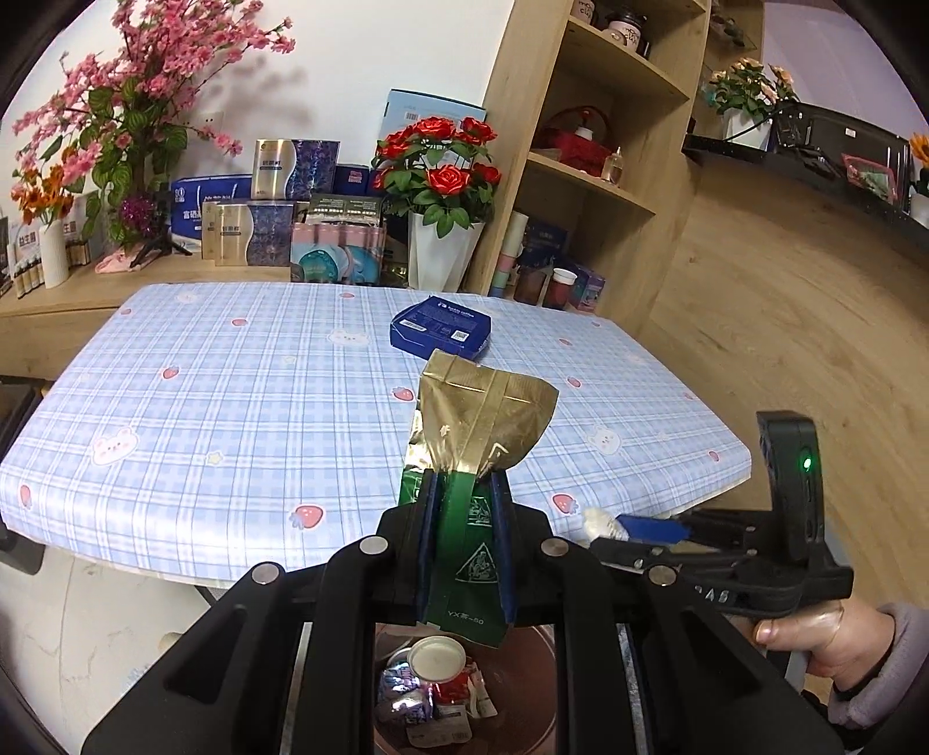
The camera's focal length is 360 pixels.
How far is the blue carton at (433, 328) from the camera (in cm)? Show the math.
Actual size ≈ 14.1 cm
Edge pixels: (396, 315), (484, 347)
Size in pixels = √((484 - 396)² + (347 - 315)²) = 94 px
Depth = focal length · actual size / size in pixels = 360 · 14.1 / 94 = 54.0 cm
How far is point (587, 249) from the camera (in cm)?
105.4
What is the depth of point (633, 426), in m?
0.519
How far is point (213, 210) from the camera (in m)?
0.657
